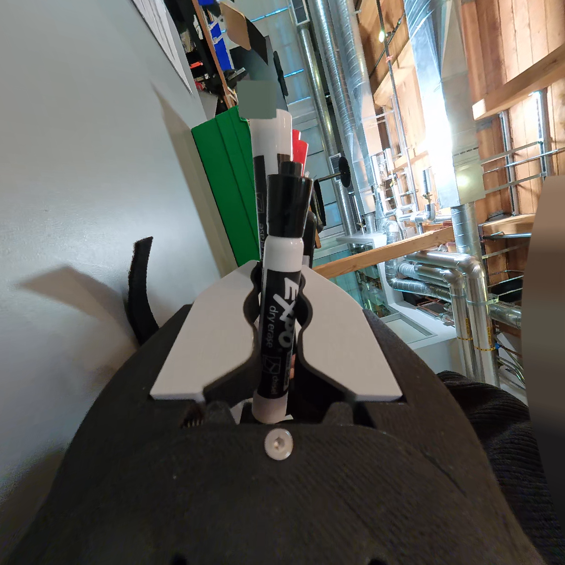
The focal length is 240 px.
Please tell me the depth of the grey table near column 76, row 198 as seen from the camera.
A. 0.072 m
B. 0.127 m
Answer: B
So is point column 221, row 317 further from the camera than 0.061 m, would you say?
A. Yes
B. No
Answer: A
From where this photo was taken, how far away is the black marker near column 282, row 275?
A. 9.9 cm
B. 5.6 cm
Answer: A
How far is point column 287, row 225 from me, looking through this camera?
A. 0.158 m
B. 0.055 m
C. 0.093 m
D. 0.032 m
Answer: C
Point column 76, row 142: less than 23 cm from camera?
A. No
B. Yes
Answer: B
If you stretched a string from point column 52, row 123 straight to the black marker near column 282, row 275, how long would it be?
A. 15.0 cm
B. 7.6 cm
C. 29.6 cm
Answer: A
